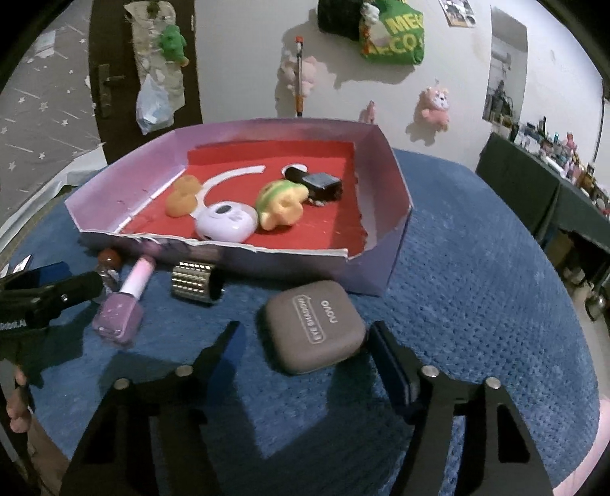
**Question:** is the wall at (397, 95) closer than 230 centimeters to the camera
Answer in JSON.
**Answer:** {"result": true}

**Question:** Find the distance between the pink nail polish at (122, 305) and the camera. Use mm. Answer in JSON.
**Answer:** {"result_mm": 119}

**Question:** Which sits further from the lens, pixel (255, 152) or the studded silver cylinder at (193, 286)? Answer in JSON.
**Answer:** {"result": "pixel (255, 152)"}

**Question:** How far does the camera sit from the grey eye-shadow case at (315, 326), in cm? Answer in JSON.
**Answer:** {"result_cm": 11}

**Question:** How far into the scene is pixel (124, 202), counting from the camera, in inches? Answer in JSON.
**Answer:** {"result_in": 9}

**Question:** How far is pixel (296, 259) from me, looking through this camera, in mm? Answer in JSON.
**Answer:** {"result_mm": 127}

